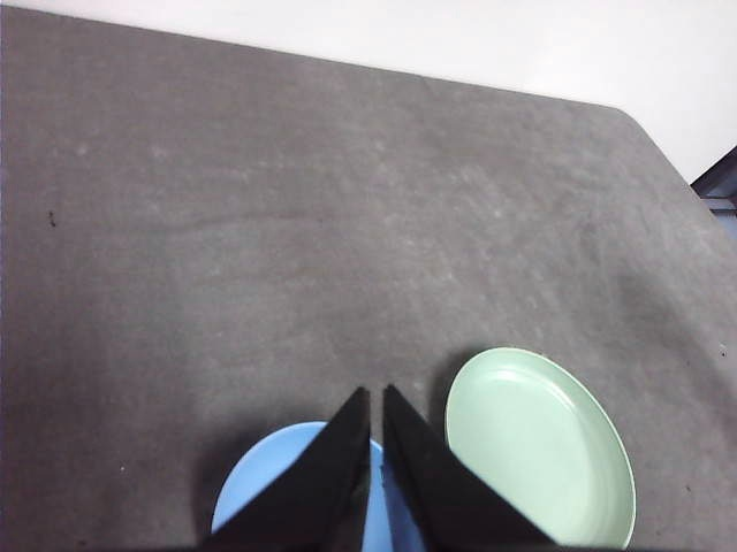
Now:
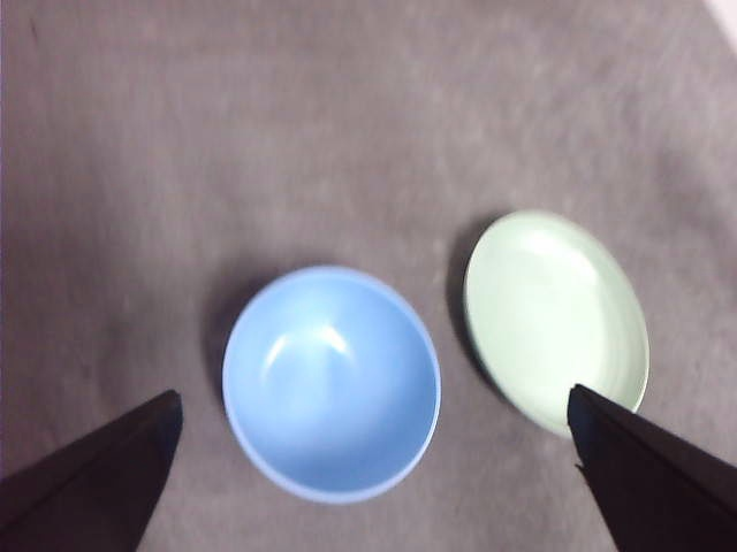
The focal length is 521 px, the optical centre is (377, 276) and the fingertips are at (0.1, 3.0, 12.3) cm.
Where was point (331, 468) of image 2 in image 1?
out of view
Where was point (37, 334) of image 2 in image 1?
[37, 507]
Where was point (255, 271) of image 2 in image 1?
[244, 426]
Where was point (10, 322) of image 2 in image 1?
[12, 496]
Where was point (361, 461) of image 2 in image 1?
out of view
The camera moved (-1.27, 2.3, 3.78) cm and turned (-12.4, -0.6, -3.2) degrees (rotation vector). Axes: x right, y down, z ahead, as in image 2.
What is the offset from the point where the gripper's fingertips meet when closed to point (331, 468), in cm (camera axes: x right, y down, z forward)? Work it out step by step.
In image 1: out of view, so can't triangulate
Estimated depth ≈ 31.7 cm
Right of the camera = (x - centre x) · depth / focal length = (331 - 377) · 31.7 / 521 = -2.8 cm
Down from the camera = (y - centre y) · depth / focal length = (468 - 276) · 31.7 / 521 = 11.7 cm
Offset = (right, down, depth) - fingertips = (-2.8, 11.7, 31.7) - (0.1, 3.0, 12.3) = (-2.9, 8.7, 19.4) cm
Between the fingers? no
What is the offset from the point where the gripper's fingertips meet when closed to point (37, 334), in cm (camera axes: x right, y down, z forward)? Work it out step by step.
In image 1: (37, 507)
Lens distortion: small
Corrected for the turn = (37, 507) rotated by (12.4, 0.6, 3.2) degrees = (57, 364)
Disparity in y = 364 - 334 = 30 px
Pixels from centre = 364 - 276 = 88 px
Depth = (focal length · move down - pixels from centre · move ahead) / disparity = (521 · 2.3 - 88 · 3.78) / 30 = (1198.3 - 332.64) / 30 = 865.66 / 30 = 28.9 cm
Right of the camera ≈ -18.7 cm
Down from the camera ≈ 3.2 cm
Offset = (right, down, depth) - fingertips = (-18.7, 3.2, 28.9) - (0.1, 3.0, 12.3) = (-18.8, 0.2, 16.6) cm
Between the fingers? no
